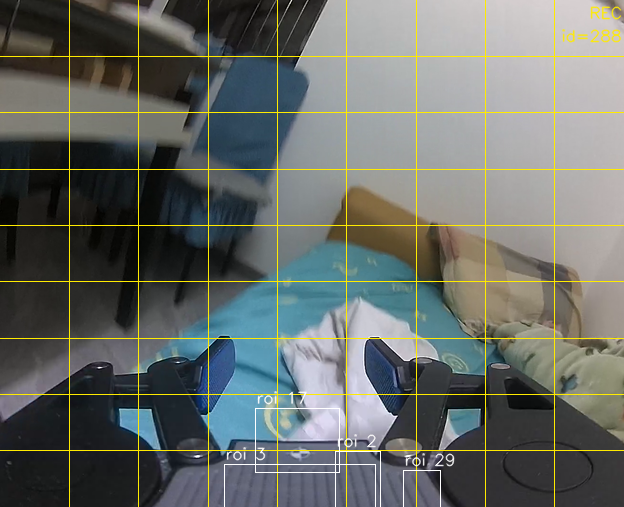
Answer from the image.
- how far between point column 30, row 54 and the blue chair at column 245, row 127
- 104.4 cm
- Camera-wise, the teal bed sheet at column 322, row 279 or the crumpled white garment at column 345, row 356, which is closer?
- the crumpled white garment
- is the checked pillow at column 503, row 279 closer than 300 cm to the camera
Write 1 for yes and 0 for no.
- 1
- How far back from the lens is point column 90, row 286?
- 102.4 cm
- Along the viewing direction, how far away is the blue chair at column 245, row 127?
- 137.4 cm
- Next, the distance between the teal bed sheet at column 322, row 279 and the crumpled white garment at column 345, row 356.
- 36.0 cm
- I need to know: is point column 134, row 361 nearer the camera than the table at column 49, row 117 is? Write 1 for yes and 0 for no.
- 0
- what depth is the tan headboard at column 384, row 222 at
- 123.0 cm
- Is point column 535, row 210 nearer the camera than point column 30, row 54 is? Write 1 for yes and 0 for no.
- 0
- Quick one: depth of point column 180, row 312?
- 112.7 cm
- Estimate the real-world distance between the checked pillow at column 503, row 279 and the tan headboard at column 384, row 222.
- 45.9 cm
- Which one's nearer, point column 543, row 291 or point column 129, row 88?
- point column 129, row 88
